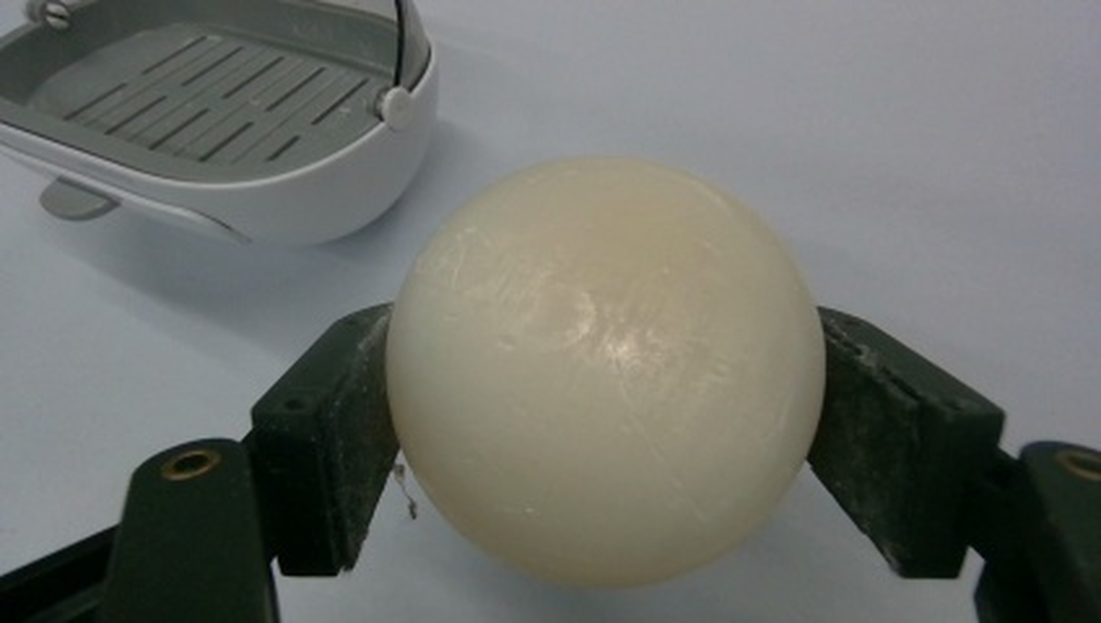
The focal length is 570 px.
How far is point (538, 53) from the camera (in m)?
0.202
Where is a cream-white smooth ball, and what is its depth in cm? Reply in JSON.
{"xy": [606, 367], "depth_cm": 7.1}
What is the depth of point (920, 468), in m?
0.068
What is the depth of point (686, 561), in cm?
7.1
